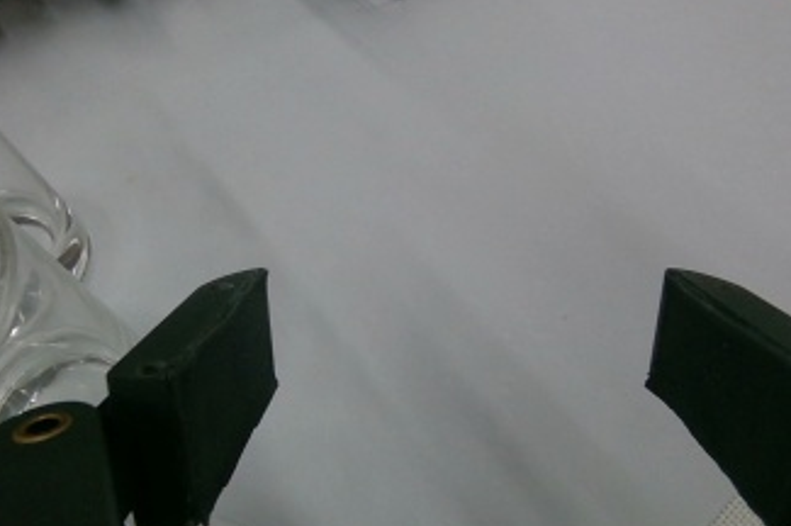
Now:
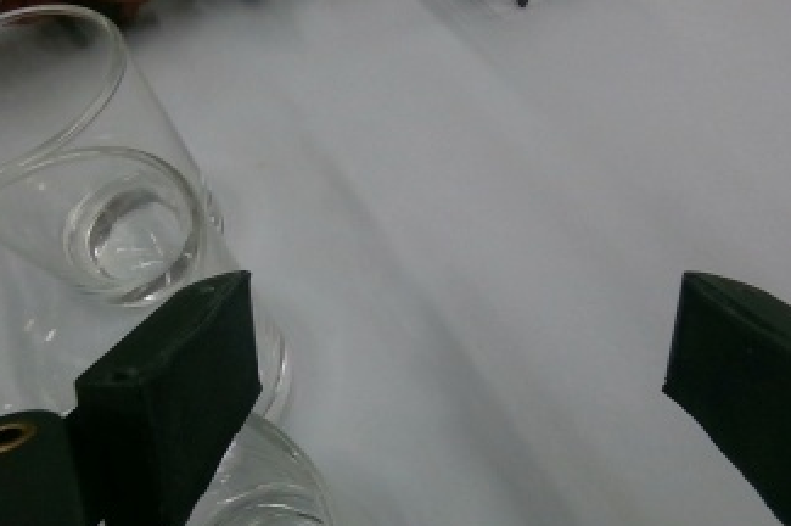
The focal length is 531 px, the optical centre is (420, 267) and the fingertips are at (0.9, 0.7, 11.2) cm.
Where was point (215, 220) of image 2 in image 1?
[79, 245]
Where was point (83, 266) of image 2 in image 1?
out of view
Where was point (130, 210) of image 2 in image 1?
out of view
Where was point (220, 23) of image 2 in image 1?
[76, 29]
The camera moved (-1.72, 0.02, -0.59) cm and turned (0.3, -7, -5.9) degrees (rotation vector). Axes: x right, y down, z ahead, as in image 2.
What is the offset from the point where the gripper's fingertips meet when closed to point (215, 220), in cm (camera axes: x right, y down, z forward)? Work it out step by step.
In image 1: (79, 245)
Lens distortion: small
With the camera's turn undone = (79, 245) rotated by (-0.3, 7, 5.9) degrees = (168, 220)
Parallax in x = 168 - 215 = -47 px
Pixels from centre = 168 - 420 = -252 px
Depth = (focal length * move right - pixels from centre * move ahead) / parallax = (531 * (-1.72) - (-252) * (-0.59)) / (-47) = (-913.32 - 148.68) / (-47) = -1062 / (-47) = 22.6 cm
Right of the camera = (x - centre x) * depth / focal length = (215 - 420) * 22.6 / 531 = -8.7 cm
Down from the camera = (y - centre y) * depth / focal length = (220 - 267) * 22.6 / 531 = -2.0 cm
From the fingertips = (right, down, depth) - fingertips = (-8.7, -2.0, 22.6) - (0.9, 0.7, 11.2) = (-9.6, -2.7, 11.4) cm
Between the fingers? no
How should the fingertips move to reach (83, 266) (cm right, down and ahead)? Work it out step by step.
In image 1: out of view, so can't triangulate
Depth by eye: about 20.4 cm
Right of the camera = (x - centre x) * depth / focal length = (83 - 420) * 20.4 / 531 = -12.9 cm
Down from the camera = (y - centre y) * depth / focal length = (266 - 267) * 20.4 / 531 = 0.0 cm
From the fingertips = (right, down, depth) - fingertips = (-12.9, 0.0, 20.4) - (0.9, 0.7, 11.2) = (-13.8, -0.7, 9.2) cm
Between the fingers? no
